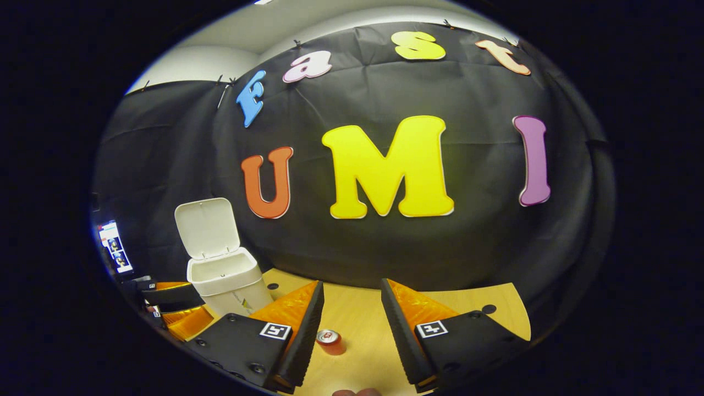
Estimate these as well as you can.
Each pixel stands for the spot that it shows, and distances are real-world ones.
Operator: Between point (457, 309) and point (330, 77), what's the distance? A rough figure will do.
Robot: 41 in.
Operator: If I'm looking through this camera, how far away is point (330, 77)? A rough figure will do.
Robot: 19 in.
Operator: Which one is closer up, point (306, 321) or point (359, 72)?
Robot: Point (306, 321).
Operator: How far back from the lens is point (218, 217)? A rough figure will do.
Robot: 17 in.
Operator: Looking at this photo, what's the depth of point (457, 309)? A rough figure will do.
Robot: 16 in.
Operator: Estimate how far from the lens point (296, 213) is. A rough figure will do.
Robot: 24 in.
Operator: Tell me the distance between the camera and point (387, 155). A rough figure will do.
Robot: 18 in.
